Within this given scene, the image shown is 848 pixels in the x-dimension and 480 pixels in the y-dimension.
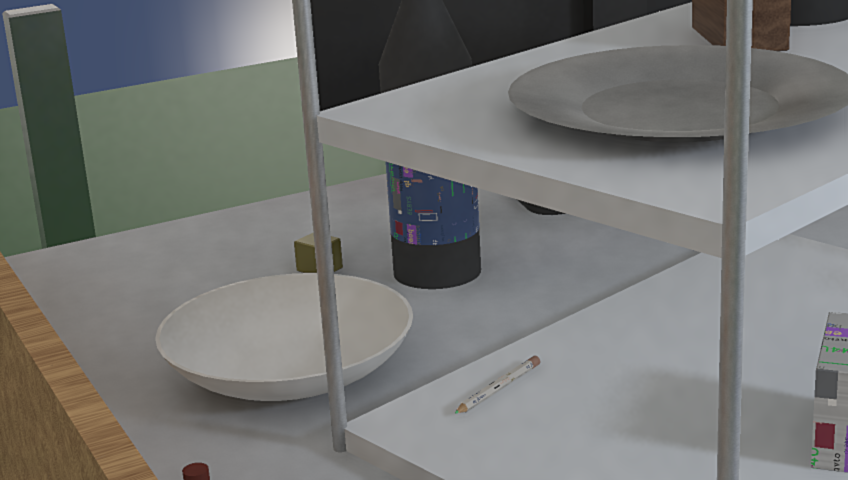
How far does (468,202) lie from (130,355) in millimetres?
300

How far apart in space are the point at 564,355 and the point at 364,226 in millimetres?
367

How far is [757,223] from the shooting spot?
64.4cm

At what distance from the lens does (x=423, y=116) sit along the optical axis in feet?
2.712

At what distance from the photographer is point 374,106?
853 millimetres

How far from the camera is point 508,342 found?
106.5cm

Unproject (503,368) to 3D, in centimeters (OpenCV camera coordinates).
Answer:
(5.6, 9.1, 98.8)

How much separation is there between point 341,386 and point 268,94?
13.999 feet

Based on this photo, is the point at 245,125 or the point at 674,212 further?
the point at 245,125

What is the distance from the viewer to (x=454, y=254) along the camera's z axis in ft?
3.810

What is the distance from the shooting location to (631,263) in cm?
119.7

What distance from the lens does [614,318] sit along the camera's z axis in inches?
41.54

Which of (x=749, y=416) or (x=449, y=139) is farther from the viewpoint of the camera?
(x=749, y=416)

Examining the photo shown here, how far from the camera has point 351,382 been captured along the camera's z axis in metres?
0.979

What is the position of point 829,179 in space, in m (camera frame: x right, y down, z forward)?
(0.199, -0.030, 0.683)

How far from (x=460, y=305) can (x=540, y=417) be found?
23.1 cm

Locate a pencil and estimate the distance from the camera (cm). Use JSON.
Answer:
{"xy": [498, 384], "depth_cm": 95.2}

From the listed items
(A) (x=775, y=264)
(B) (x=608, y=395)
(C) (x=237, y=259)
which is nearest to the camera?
(B) (x=608, y=395)
